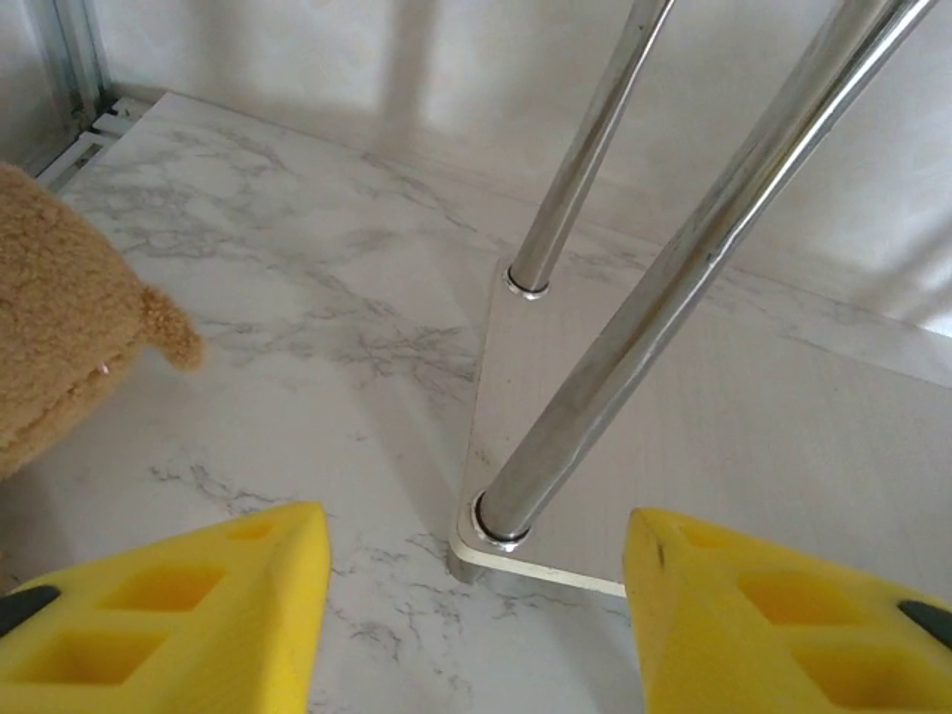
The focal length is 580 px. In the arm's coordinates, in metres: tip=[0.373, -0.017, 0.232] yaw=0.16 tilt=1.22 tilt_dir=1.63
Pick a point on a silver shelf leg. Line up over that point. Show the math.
Silver shelf leg: at (864, 30)
Going straight down, the gripper lands: below the image
Offset right in the image ≈ 0.043 m
Offset up in the image ≈ 0.061 m
Image right, in the arm's axes = (cos(yaw), sin(yaw)) = (cos(0.16), sin(0.16)) = (0.987, 0.159)
Image up, in the arm's axes = (-sin(yaw), cos(yaw)) = (-0.159, 0.987)
Move = offset right * image right + offset up * image up = 0.043 * (0.987, 0.159) + 0.061 * (-0.159, 0.987) = (0.033, 0.067) m
Goal = tip + move = (0.373, -0.017) + (0.033, 0.067) = (0.406, 0.050) m
Distance to move = sqrt(0.033^2 + 0.067^2) = 0.075 m
Lined up already (within 0.02 m)? 0.075 >= 0.02, so no
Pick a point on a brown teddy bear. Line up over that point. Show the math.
Brown teddy bear: at (78, 313)
Going straight down, the gripper lands: below the image
Offset right in the image ≈ -0.146 m
Offset up in the image ≈ 0.135 m
Image right, in the arm's axes = (cos(yaw), sin(yaw)) = (cos(0.16), sin(0.16)) = (0.987, 0.159)
Image up, in the arm's axes = (-sin(yaw), cos(yaw)) = (-0.159, 0.987)
Move = offset right * image right + offset up * image up = -0.146 * (0.987, 0.159) + 0.135 * (-0.159, 0.987) = (-0.166, 0.110) m
Goal = tip + move = (0.373, -0.017) + (-0.166, 0.110) = (0.207, 0.093) m
Distance to move = sqrt((-0.166)^2 + 0.110^2) = 0.199 m
Lined up already (within 0.02 m)? 0.199 >= 0.02, so no
